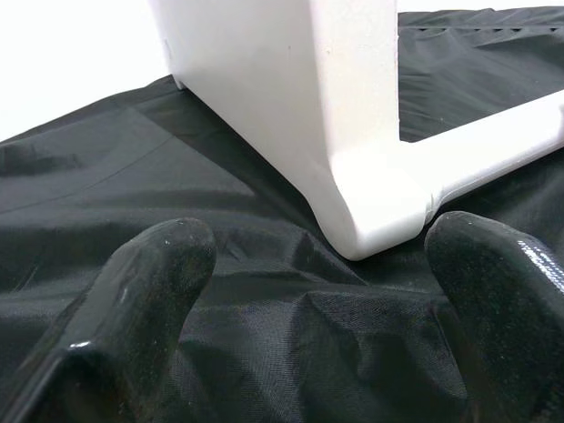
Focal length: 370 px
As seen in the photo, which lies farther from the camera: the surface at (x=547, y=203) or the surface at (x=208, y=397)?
surface at (x=547, y=203)

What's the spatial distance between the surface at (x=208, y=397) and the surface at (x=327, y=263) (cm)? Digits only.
8.6

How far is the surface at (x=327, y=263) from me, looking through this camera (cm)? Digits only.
19.5

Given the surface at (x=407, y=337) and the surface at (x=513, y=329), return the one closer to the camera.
surface at (x=513, y=329)

